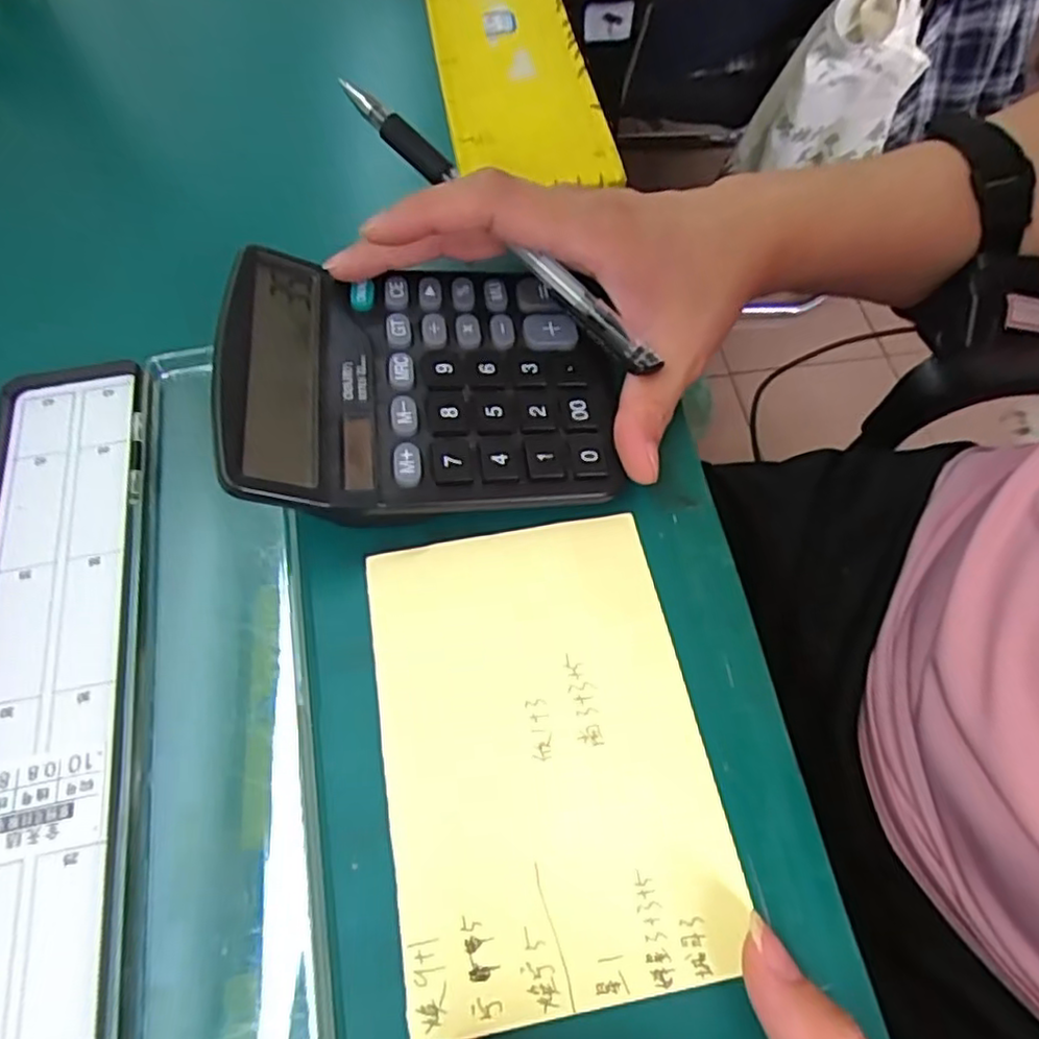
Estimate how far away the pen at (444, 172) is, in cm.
26.4
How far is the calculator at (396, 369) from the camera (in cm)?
26.3
